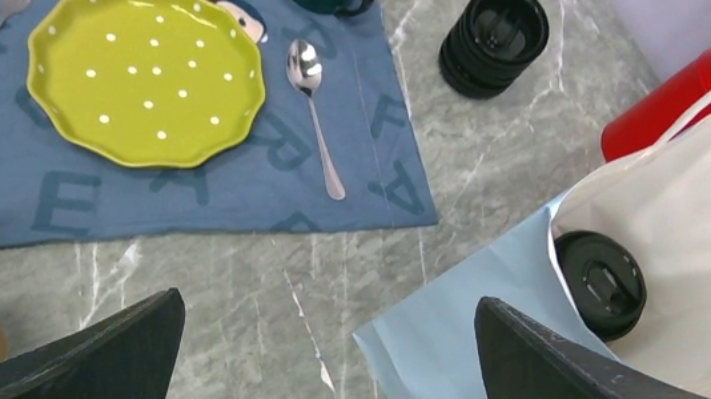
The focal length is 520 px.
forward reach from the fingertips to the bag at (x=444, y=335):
7.9 cm
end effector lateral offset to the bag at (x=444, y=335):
right 6.3 cm
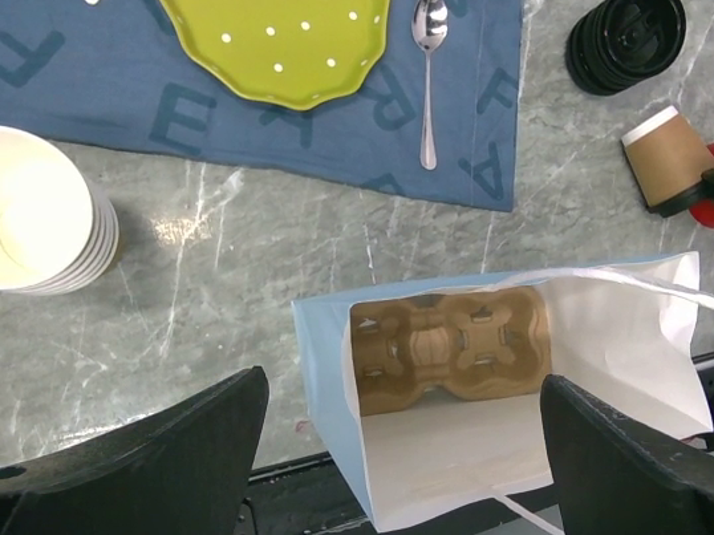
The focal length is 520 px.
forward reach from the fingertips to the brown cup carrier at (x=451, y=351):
20.1 cm
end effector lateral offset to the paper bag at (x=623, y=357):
right 14.5 cm
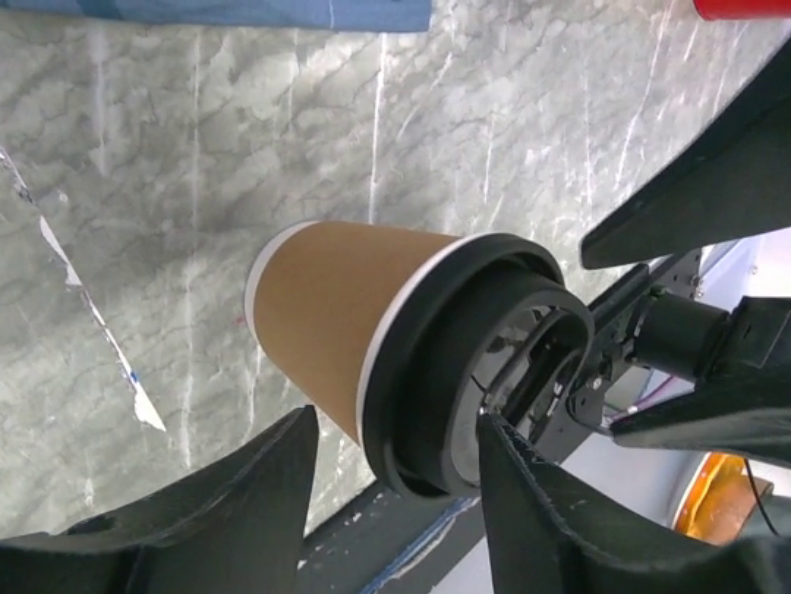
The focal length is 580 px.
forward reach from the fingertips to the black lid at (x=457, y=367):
1.1 cm
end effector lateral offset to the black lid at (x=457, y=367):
right 1.6 cm
